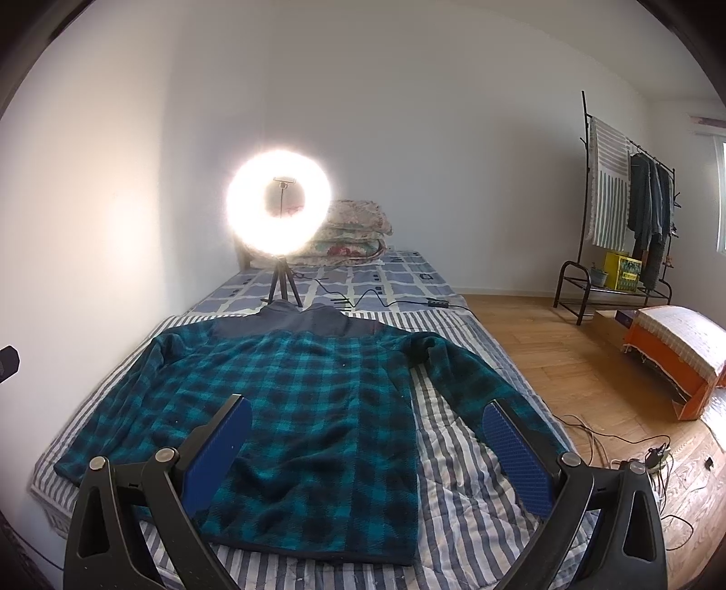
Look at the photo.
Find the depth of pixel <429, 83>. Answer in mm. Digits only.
1467

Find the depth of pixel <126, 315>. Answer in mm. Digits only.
571

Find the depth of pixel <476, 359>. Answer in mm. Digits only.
520

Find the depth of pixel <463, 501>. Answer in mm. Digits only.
295

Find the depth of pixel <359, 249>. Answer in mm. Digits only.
1370

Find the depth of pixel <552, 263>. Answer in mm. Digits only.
1982

